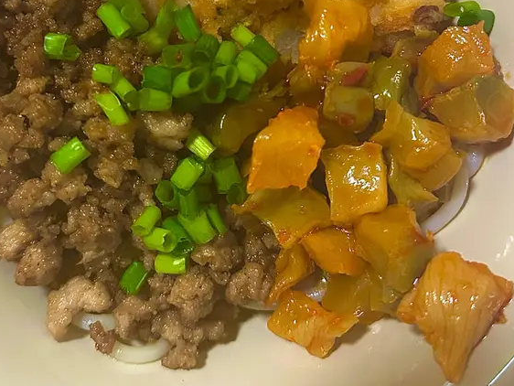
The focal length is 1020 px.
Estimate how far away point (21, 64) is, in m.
0.204
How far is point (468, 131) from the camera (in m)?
0.200
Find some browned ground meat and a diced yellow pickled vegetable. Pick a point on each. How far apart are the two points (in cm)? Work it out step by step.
Browned ground meat: at (37, 116), depth ~ 20.0 cm
Diced yellow pickled vegetable: at (455, 308), depth ~ 18.6 cm
Offset across the image ~ 8.6 cm
Depth offset = 20.0 - 18.6 = 1.4 cm
Straight-line distance = sqrt(offset across the image**2 + depth offset**2) = sqrt(8.6**2 + 1.4**2) = 8.7 cm
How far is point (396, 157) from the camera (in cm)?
19.7
